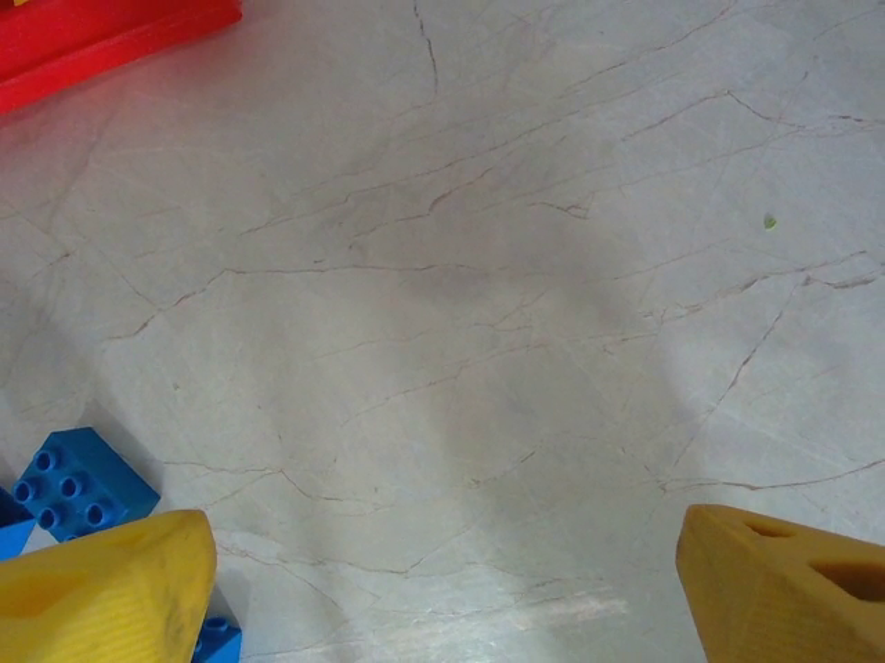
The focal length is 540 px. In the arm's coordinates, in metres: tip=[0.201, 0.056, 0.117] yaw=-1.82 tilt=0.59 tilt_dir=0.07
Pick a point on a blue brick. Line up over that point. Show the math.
Blue brick: pixel (80, 491)
Spot straight below the gripper: (504, 458)
Offset right in the picture ≈ -0.164 m
Offset up in the picture ≈ -0.013 m
Picture right, in the arm's axes = (cos(yaw), sin(yaw)) = (cos(-1.82), sin(-1.82)) = (-0.247, -0.969)
Picture up, in the arm's axes = (-sin(yaw), cos(yaw)) = (0.969, -0.247)
Move = offset right × picture right + offset up × picture up = -0.164 × (-0.247, -0.969) + (-0.013) × (0.969, -0.247) = (0.028, 0.162) m
Target = tip + move = (0.201, 0.056) + (0.028, 0.162) = (0.229, 0.218) m
Length of the move = √(0.028² + 0.162²) = 0.164 m
Lined up already (within 0.02 m)? 0.164 ≥ 0.02, so no
